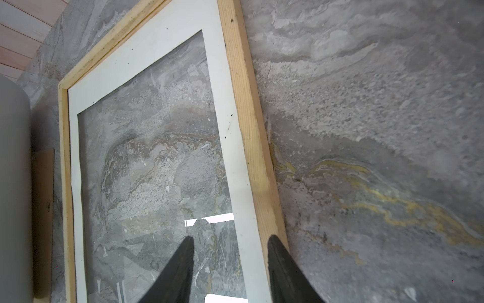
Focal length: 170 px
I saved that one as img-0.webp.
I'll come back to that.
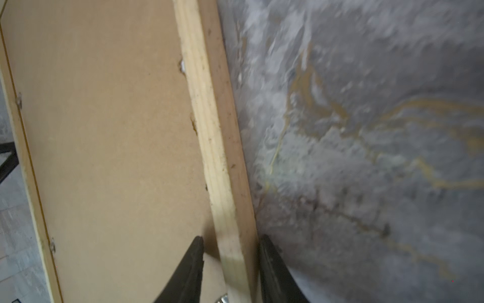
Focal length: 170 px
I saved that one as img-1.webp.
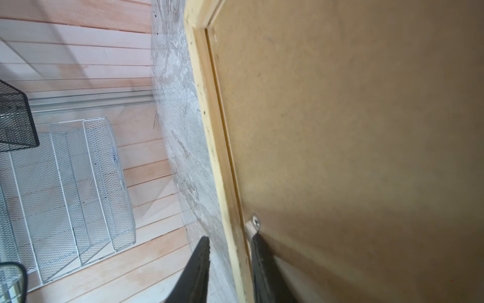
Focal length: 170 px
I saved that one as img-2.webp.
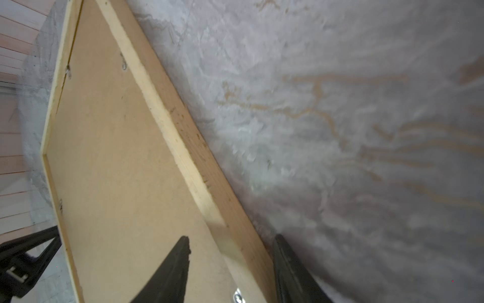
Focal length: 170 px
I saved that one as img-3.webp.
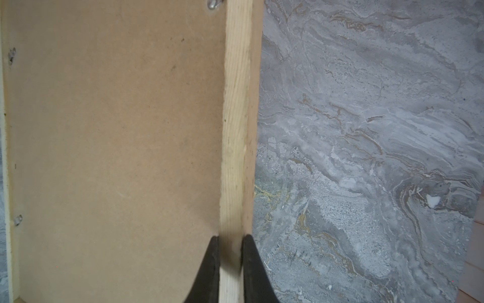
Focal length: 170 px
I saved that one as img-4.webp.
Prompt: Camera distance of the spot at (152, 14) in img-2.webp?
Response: 0.277 m

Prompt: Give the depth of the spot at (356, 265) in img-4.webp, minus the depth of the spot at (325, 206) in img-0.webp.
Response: 0.138 m

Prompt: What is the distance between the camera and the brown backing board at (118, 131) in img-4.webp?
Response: 0.125 m

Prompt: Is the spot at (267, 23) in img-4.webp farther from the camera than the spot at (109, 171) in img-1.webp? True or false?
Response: True

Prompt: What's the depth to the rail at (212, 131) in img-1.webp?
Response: 0.081 m

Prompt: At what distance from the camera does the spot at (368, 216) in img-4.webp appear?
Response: 0.251 m

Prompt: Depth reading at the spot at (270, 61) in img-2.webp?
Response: 0.061 m

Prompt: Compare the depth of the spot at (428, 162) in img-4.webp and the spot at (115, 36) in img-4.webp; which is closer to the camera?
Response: The spot at (115, 36) in img-4.webp

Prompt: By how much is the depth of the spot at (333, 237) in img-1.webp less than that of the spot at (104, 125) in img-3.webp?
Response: 0.117 m

